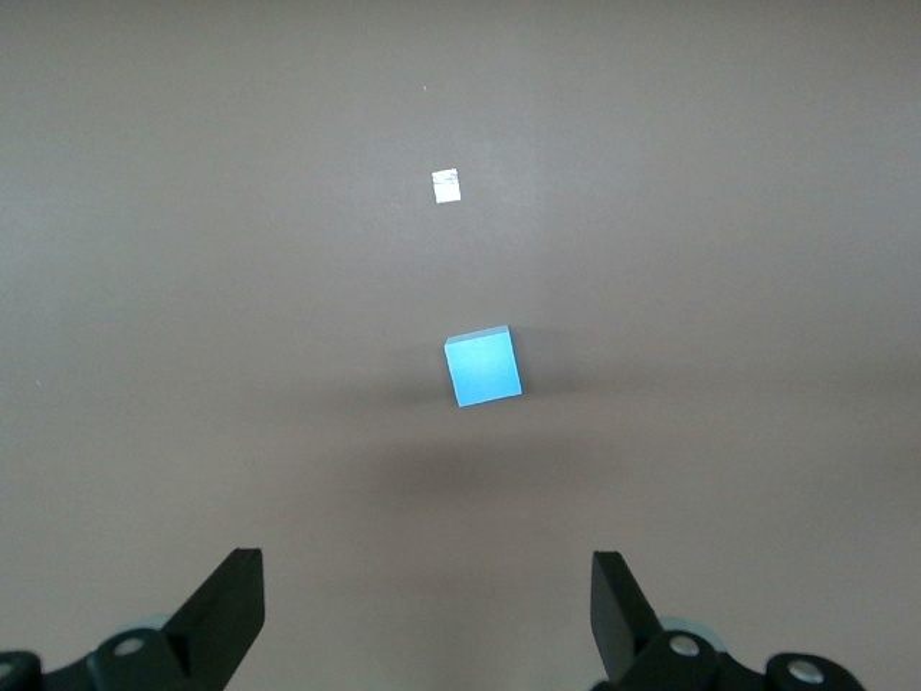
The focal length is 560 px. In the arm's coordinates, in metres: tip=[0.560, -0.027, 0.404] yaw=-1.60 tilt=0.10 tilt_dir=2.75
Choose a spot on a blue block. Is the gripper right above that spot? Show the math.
Blue block: at (481, 356)
Where the gripper would land: (467, 346)
Gap right in the image: about 0.012 m
Gap up in the image: about -0.011 m
Image right, in the arm's axes = (cos(yaw), sin(yaw)) = (cos(-1.60), sin(-1.60)) = (-0.029, -1.000)
Image up, in the arm's axes = (-sin(yaw), cos(yaw)) = (1.000, -0.029)
Move = gap right * image right + gap up * image up = 0.012 * (-0.029, -1.000) + (-0.011) * (1.000, -0.029) = (-0.011, -0.012) m
New position = tip + move = (0.560, -0.027) + (-0.011, -0.012) = (0.549, -0.039) m
Distance to move = sqrt((-0.011)^2 + (-0.012)^2) = 0.016 m
Lined up (within 0.02 m)? 0.016 < 0.02, so yes
